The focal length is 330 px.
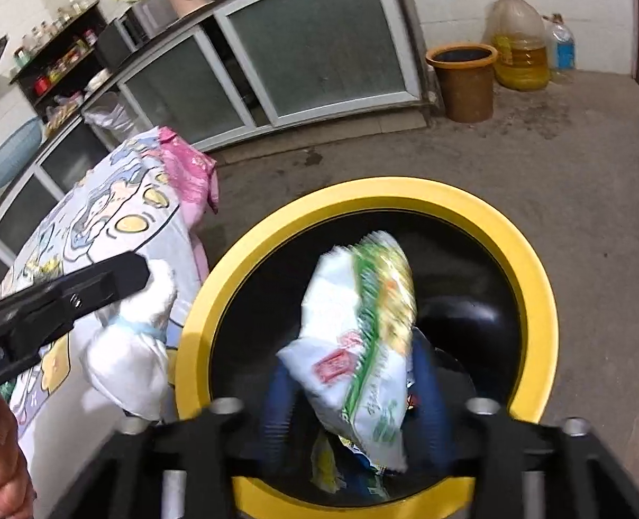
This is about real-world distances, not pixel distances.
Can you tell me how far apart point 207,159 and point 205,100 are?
2.151ft

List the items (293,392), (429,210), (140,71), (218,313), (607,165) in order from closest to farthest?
(293,392), (429,210), (218,313), (607,165), (140,71)

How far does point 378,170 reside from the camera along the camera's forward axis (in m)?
1.075

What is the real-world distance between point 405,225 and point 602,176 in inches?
36.44

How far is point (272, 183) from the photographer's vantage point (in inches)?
50.64

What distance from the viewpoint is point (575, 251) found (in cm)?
61.7

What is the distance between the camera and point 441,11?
1.118 metres

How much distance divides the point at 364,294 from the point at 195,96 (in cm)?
149.0

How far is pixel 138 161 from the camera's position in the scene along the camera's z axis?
505 mm

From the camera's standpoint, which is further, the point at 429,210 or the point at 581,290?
the point at 581,290

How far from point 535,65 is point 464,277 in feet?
4.547

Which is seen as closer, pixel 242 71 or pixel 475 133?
pixel 475 133

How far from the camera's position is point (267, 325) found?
1.027 feet

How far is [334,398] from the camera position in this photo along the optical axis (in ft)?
0.319

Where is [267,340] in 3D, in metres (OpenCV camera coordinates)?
(-0.053, 0.080, 0.313)

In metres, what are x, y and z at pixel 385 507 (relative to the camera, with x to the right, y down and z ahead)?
(0.029, 0.124, 0.125)

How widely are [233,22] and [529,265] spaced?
4.018ft

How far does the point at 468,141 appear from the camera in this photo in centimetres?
99.9

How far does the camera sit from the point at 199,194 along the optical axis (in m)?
0.636

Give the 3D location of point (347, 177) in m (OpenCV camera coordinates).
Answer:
(0.095, -0.290, 1.118)

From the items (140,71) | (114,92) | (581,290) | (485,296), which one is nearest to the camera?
(485,296)

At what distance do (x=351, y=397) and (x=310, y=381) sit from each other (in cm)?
1.4

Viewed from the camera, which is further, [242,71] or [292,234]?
[242,71]
